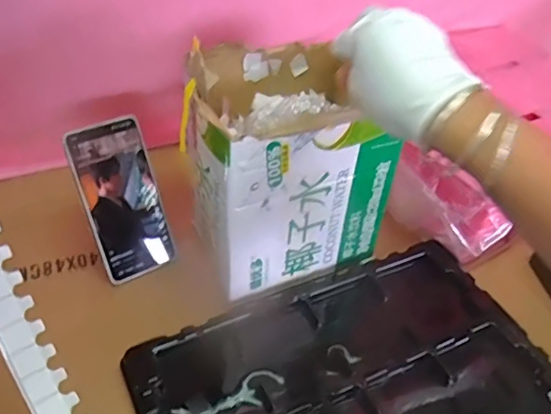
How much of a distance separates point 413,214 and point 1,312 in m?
0.436

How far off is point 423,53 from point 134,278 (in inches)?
14.68

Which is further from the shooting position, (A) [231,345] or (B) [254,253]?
(A) [231,345]

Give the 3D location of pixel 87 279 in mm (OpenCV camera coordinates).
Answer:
(-200, 77, 574)

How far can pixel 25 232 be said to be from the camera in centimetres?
58.9

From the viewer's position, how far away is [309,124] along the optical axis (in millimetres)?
448

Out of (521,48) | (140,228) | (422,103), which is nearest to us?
(422,103)

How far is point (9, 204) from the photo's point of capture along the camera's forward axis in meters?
0.588

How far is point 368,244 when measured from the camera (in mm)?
598

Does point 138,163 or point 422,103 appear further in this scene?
point 138,163

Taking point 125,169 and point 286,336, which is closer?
point 125,169

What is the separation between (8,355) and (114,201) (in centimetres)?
20.8

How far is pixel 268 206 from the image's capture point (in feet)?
1.602

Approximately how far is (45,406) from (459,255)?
44.5 cm

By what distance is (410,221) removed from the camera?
2.096 ft

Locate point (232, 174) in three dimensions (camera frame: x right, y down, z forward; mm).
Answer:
(-35, -27, 446)

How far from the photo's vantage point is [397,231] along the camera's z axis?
0.661 m

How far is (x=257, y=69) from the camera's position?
1.809 feet

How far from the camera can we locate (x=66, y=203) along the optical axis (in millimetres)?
613

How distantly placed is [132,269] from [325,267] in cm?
20.6

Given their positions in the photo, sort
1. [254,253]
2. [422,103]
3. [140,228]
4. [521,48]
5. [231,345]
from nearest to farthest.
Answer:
1. [422,103]
2. [254,253]
3. [140,228]
4. [231,345]
5. [521,48]

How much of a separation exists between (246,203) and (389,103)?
0.162m

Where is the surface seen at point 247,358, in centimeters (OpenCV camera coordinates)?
(-3.6, 19.5, 69.1)
